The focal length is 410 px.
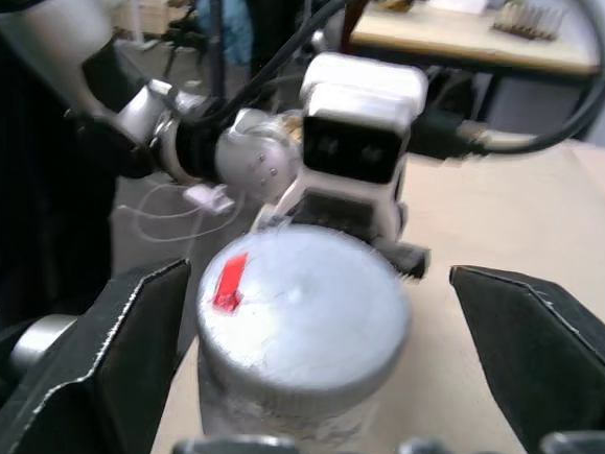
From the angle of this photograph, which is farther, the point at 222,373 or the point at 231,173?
the point at 231,173

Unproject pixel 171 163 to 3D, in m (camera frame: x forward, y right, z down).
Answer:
(0.314, -0.099, -0.049)

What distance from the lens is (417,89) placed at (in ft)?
0.511

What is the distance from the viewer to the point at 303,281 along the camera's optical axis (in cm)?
9.2

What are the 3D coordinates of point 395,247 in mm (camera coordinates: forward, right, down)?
(182, 41, 9)

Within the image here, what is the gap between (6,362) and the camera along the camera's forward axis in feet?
1.095

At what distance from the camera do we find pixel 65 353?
2.33 inches

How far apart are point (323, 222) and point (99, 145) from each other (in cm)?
22.1

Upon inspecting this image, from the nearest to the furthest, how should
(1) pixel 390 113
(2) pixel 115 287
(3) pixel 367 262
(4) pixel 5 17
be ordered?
(2) pixel 115 287
(3) pixel 367 262
(1) pixel 390 113
(4) pixel 5 17

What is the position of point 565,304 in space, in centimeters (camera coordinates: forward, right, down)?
(7.2, 4.5, 1.3)

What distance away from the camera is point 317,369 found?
78mm

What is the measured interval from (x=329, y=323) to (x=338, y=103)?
0.097 m

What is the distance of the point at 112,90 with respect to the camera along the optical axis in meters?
0.301

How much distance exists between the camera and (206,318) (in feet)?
0.287

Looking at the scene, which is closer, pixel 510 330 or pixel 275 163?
pixel 510 330

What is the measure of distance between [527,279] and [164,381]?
71 millimetres

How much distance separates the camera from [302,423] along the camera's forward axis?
0.270 ft

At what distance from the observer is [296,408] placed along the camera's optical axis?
0.079 meters

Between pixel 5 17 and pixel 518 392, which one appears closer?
pixel 518 392

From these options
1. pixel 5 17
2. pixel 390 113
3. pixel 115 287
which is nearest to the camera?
pixel 115 287

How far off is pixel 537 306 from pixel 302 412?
47 millimetres

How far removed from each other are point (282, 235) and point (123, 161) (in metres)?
0.257

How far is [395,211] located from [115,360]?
17.2cm
